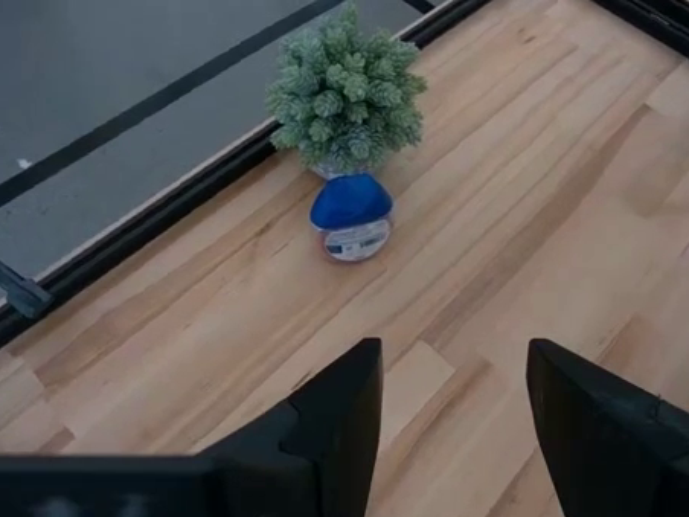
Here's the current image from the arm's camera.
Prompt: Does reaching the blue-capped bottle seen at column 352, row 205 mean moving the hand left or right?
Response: I'm going with left.

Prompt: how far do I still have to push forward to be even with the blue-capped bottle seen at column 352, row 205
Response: Roughly 30.4cm ahead of the tips.

